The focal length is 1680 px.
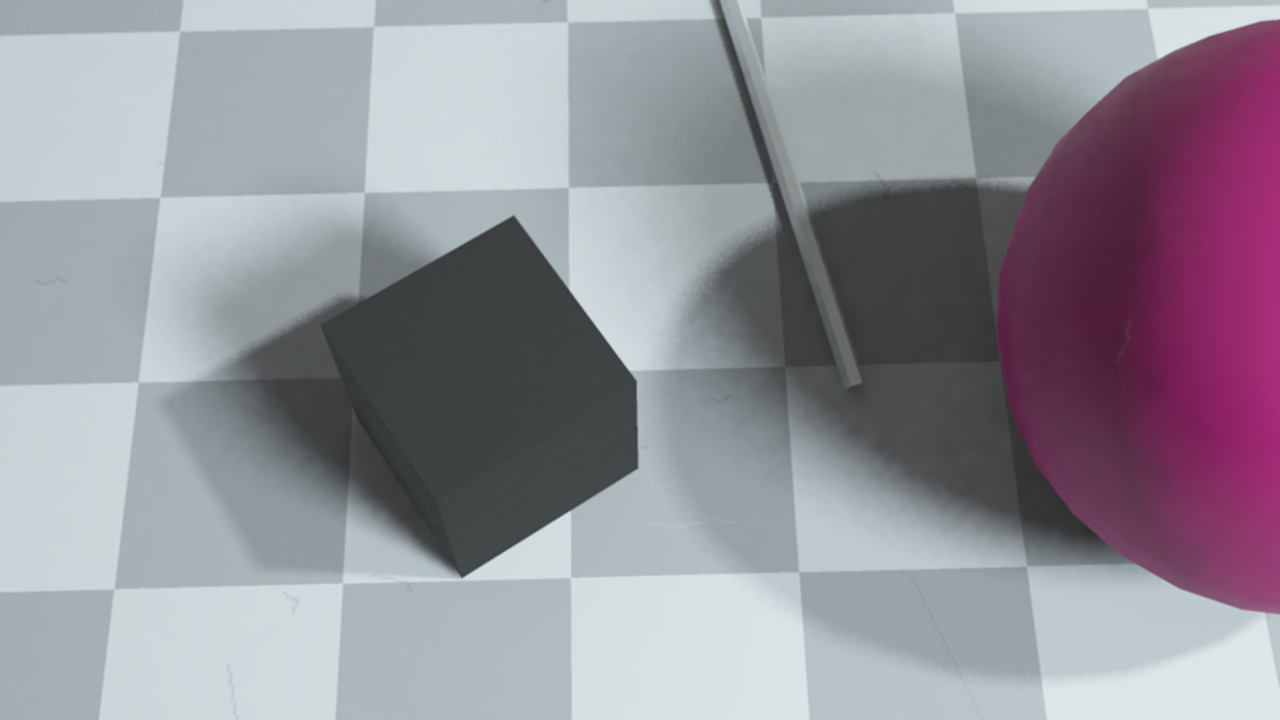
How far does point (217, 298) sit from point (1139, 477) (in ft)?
0.453

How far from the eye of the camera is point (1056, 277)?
19.6 centimetres

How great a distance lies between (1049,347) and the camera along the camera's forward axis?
197 millimetres

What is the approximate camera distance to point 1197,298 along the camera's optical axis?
0.180 m

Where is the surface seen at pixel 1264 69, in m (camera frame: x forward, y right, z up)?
(0.188, 0.070, 0.033)

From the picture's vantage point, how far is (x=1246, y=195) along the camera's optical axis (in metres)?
0.180

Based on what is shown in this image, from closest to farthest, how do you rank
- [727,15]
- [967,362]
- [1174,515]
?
1. [1174,515]
2. [967,362]
3. [727,15]

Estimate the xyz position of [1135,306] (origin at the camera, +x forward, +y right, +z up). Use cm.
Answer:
(18.5, 5.5, 0.6)

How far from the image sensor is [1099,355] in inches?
7.47

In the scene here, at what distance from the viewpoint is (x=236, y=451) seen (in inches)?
9.57

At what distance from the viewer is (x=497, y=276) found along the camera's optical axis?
221 millimetres

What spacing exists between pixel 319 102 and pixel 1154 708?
0.510 feet

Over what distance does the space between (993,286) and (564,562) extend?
7.7 cm

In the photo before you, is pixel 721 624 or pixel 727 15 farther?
pixel 727 15

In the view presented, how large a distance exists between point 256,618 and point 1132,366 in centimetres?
12.2

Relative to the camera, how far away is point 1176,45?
10.75 inches

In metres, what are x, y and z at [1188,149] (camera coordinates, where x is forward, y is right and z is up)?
(0.186, 0.061, 0.023)

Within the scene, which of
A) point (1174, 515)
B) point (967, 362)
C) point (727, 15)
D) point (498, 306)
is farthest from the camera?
point (727, 15)

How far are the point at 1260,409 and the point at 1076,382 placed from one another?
0.071 feet

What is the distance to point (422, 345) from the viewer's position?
21.7cm

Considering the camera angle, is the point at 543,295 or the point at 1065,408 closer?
the point at 1065,408

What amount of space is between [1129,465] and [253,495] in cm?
12.1

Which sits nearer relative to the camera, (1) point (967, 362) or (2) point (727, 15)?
(1) point (967, 362)
